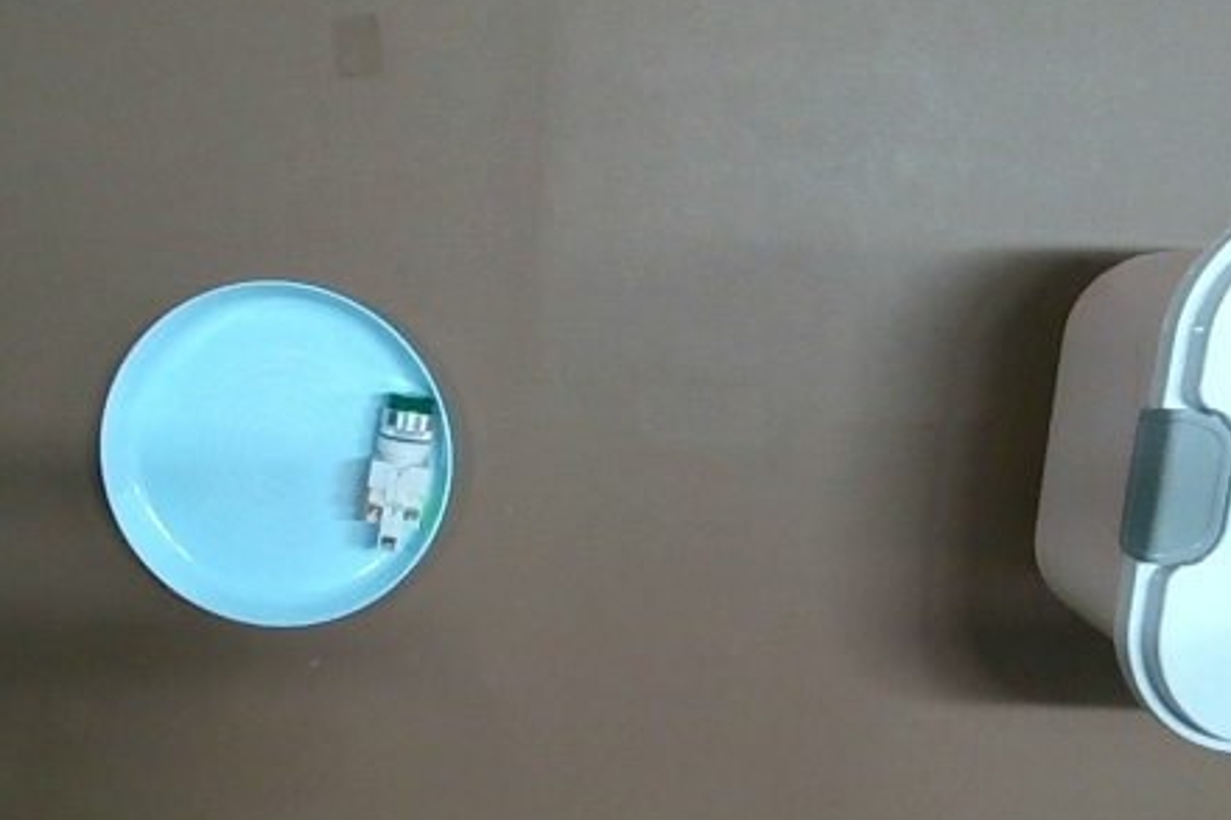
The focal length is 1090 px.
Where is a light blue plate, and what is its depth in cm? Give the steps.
Pixel: (242, 412)
Opposite edges: (102, 454), (451, 454)
Size in the image = 451 − 102 = 349 px
True size ≈ 18.6 cm
Distance = focal length × true size / size in the image = 1090 × 18.6 / 349 = 58.1 cm
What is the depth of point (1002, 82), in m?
0.556
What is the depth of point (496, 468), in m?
0.592
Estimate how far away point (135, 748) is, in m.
0.620
